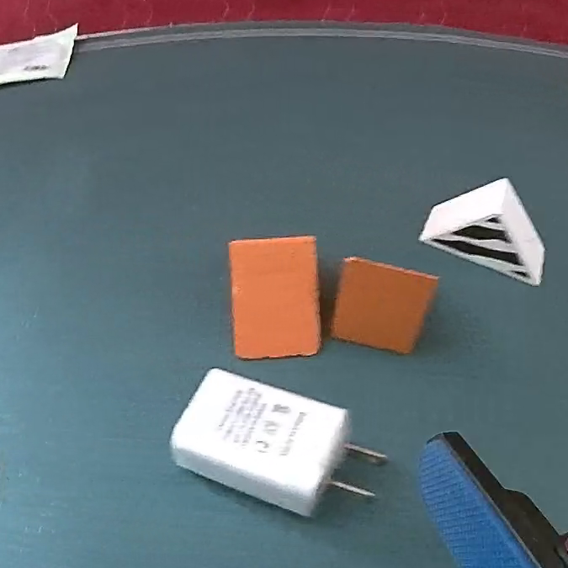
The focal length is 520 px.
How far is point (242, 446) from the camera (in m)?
0.132
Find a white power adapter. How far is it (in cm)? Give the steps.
Pixel: (272, 444)
Endpoints: (260, 498), (297, 395)
Apparent size = sqrt((297 - 260)^2 + (498 - 395)^2) = 109 px
Real size ≈ 3.0 cm
Distance from the camera = focal length * real size / apparent size = 520 * 3.0 / 109 = 14.3 cm
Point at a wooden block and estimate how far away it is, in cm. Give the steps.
Pixel: (276, 289)
Endpoints: (271, 238), (278, 357)
Apparent size = sqrt((278 - 271)^2 + (357 - 238)^2) = 119 px
Real size ≈ 4.1 cm
Distance from the camera = focal length * real size / apparent size = 520 * 4.1 / 119 = 17.9 cm
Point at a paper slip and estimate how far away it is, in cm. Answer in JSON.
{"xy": [42, 57], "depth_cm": 39.7}
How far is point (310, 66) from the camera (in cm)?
35.7
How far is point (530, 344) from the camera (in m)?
0.171
